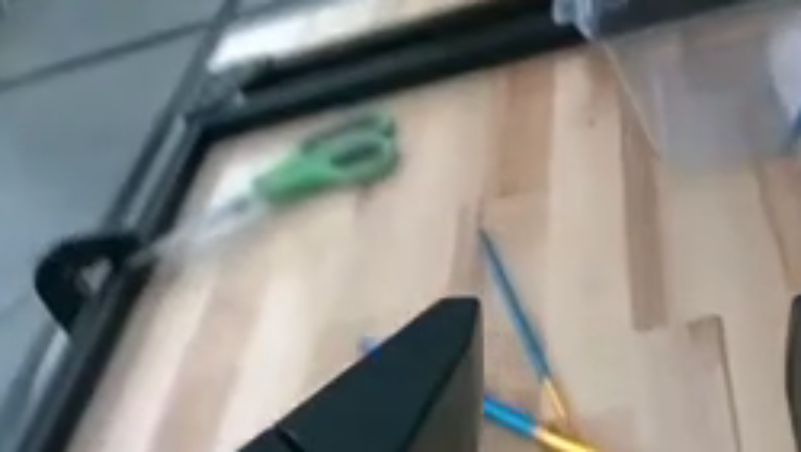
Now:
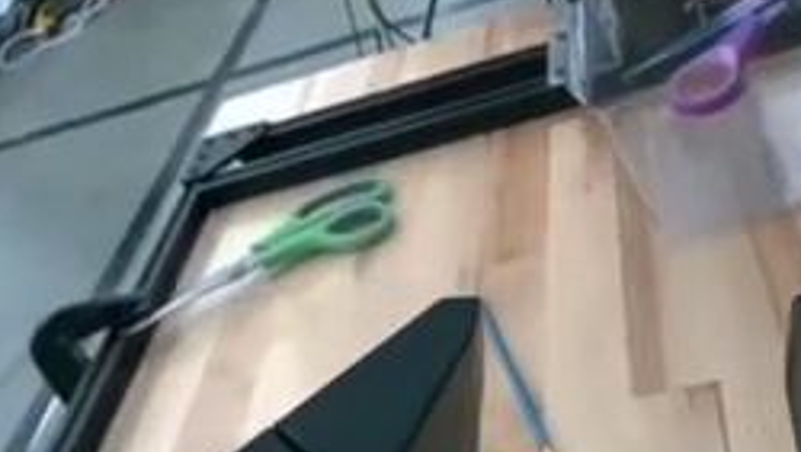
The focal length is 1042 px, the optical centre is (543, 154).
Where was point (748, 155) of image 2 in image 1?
[753, 94]
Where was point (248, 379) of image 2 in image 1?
[250, 313]
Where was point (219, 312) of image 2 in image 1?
[221, 247]
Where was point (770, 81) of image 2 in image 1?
[778, 20]
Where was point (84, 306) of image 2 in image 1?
[87, 238]
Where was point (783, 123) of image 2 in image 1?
[790, 62]
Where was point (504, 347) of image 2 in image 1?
[506, 280]
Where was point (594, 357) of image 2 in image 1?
[596, 292]
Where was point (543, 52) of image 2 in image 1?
out of view
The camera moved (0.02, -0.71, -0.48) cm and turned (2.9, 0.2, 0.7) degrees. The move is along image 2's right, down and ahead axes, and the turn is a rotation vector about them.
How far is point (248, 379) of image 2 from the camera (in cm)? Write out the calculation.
In image 1: (250, 313)
Lens distortion: small
Without the rotation = (250, 313) rotated by (-2.9, -0.2, -0.7) degrees = (246, 371)
Shift in y = 371 - 379 = -8 px, too small to triangulate
Depth by eye: about 61.0 cm
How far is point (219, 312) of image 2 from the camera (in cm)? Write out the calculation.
In image 1: (221, 247)
Lens distortion: small
Without the rotation = (221, 247) rotated by (-2.9, -0.2, -0.7) degrees = (217, 305)
Shift in y = 305 - 312 = -7 px, too small to triangulate
Depth by eye: about 67.8 cm
